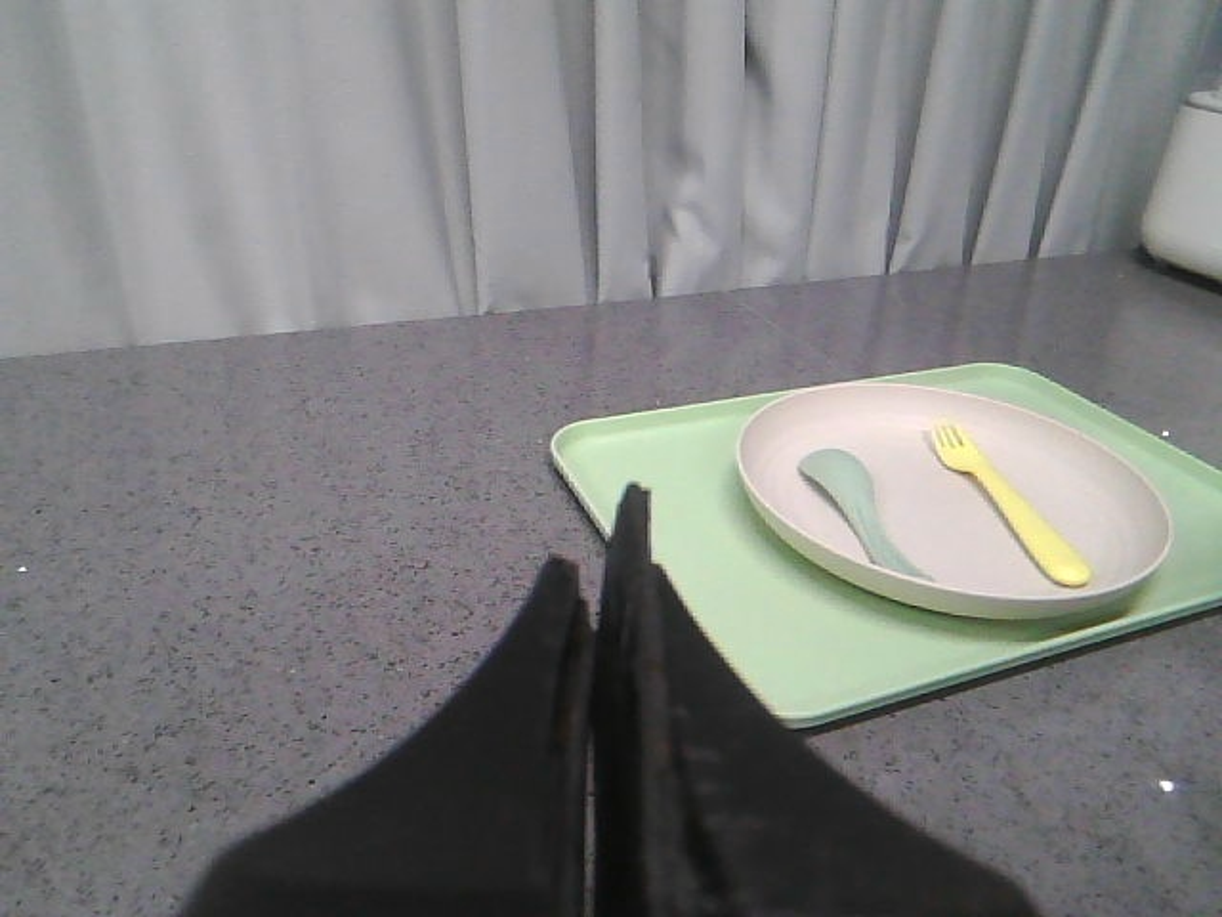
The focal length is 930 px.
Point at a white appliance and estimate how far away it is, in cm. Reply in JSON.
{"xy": [1180, 224], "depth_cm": 93.7}
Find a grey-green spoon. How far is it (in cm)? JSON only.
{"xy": [833, 469], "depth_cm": 54.0}
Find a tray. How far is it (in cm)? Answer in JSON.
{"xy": [825, 650], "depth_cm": 42.6}
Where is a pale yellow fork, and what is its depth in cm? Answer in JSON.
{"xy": [1062, 564], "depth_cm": 47.6}
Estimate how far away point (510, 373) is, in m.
0.691
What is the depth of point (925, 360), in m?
0.744
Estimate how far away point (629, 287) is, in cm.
84.3
